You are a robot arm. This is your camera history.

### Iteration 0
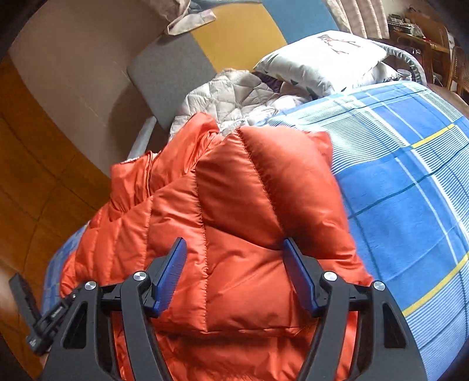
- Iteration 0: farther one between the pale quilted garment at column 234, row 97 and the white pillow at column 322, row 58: pale quilted garment
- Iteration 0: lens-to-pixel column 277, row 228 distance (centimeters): 11.5

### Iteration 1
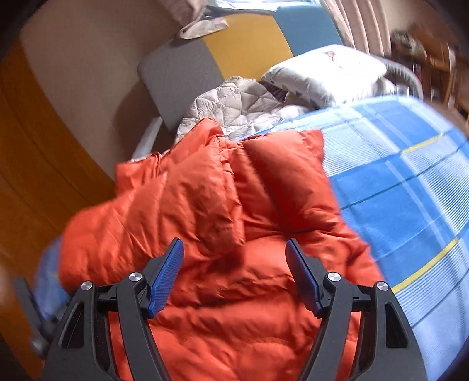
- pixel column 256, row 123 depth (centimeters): 52.4
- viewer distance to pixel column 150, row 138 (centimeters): 66.9
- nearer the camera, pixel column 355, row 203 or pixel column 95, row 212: pixel column 355, row 203

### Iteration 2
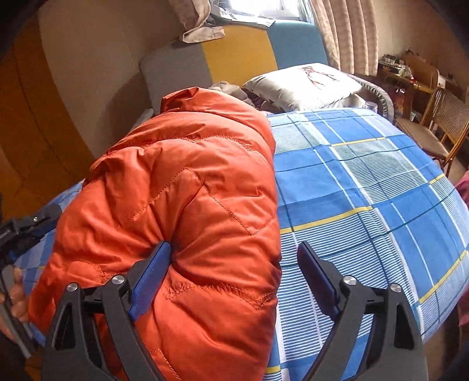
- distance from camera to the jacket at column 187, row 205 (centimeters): 12.0

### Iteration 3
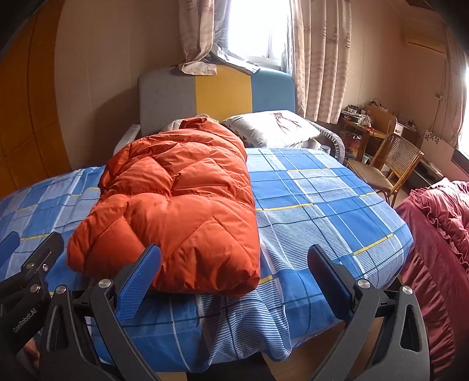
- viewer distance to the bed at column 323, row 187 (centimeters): 46.1
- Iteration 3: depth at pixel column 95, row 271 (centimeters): 14.7
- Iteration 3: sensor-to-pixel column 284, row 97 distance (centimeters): 118.5
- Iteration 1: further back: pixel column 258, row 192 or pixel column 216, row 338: pixel column 258, row 192
